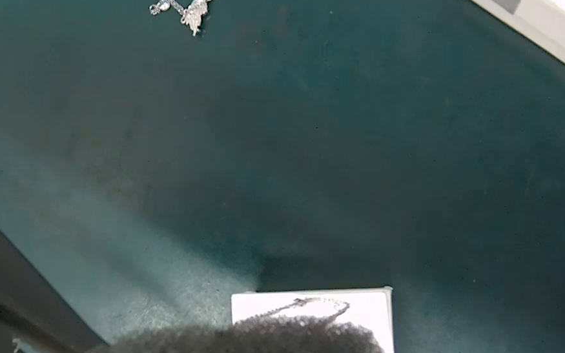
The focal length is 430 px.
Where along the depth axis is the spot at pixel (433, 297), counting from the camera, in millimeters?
Roughly 208mm.
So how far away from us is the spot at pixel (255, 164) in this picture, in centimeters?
Roughly 24.2cm.
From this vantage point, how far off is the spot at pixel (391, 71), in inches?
Roughly 9.1in.
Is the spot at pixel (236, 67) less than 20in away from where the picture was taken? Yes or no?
Yes.
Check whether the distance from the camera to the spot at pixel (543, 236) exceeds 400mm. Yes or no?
No.
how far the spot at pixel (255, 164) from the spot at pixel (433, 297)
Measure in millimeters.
Roughly 109mm.
